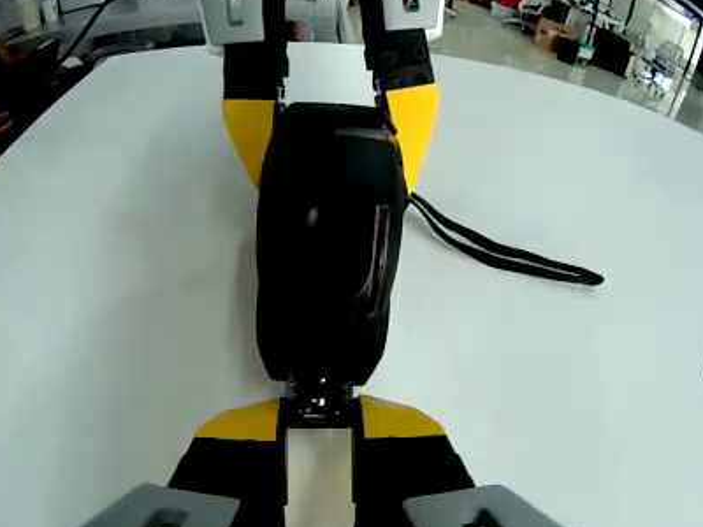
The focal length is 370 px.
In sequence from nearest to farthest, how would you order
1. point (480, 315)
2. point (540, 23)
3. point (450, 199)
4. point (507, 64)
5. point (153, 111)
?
point (480, 315), point (450, 199), point (153, 111), point (507, 64), point (540, 23)

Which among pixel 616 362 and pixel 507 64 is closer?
pixel 616 362

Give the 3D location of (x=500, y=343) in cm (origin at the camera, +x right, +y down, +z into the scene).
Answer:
(7.0, 3.9, 16.4)

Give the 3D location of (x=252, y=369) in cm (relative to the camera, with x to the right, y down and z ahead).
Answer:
(-4.0, 4.5, 14.5)

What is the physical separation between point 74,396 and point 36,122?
1.064ft

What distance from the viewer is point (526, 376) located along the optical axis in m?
0.154

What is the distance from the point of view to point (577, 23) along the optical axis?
3.221 metres

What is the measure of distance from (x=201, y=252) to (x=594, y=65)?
5017mm

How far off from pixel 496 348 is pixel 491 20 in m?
5.125

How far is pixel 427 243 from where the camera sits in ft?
0.661

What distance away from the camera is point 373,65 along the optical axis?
0.400 feet

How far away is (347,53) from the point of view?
39.0 centimetres

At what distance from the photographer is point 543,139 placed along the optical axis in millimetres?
303

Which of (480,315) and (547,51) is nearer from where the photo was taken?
(480,315)

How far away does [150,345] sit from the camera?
5.68 inches

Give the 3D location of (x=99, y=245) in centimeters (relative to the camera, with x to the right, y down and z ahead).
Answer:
(-14.1, -0.7, 17.5)

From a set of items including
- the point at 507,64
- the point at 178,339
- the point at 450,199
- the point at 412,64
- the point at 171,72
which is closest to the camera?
the point at 412,64

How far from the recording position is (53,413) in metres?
0.113

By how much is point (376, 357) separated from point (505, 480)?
0.269ft

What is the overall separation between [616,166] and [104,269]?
17.00 inches

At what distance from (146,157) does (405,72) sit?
19.9 centimetres

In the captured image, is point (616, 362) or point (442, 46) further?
point (442, 46)

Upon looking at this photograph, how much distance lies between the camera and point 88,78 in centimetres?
33.3
